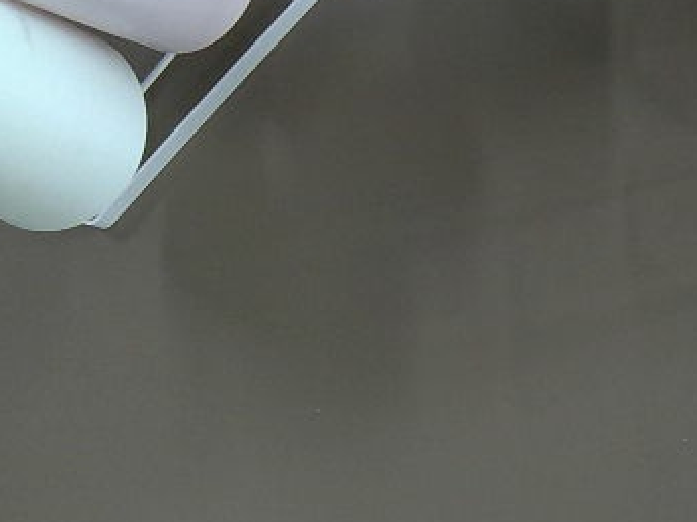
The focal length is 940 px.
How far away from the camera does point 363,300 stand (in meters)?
0.417

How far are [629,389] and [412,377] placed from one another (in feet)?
0.306

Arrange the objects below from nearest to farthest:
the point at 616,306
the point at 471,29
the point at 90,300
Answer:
the point at 616,306 → the point at 471,29 → the point at 90,300

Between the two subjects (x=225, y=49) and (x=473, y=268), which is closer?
(x=473, y=268)

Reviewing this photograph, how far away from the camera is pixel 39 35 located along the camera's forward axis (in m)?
0.310

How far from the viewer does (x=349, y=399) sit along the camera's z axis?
1.359ft

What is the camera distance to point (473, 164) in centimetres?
41.0

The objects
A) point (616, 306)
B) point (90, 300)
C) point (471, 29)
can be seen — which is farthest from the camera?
point (90, 300)

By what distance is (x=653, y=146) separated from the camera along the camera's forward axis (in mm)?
393

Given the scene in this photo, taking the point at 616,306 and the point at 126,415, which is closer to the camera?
the point at 616,306

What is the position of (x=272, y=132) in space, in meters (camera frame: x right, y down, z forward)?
(-0.033, -0.057, 0.433)

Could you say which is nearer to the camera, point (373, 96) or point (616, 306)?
point (616, 306)

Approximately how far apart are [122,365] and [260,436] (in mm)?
72

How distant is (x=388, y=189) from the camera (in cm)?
41.8

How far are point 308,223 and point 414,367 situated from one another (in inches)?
3.14

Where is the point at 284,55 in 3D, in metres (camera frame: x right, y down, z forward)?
(-0.028, -0.092, 0.435)

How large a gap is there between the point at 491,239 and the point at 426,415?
0.268 ft

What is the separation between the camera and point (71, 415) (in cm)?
44.3

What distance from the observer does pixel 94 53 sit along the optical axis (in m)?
0.334

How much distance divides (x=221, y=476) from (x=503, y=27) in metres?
0.234

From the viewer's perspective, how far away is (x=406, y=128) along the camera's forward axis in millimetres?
419

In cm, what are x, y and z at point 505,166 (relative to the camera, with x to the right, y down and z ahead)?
(6.8, -4.1, 40.7)

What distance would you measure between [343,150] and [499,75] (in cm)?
7.6
